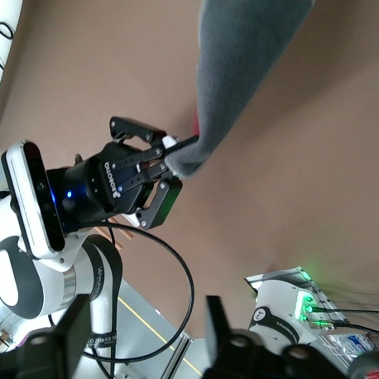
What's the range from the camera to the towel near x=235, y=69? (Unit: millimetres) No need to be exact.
298 mm
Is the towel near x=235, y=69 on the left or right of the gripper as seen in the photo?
right
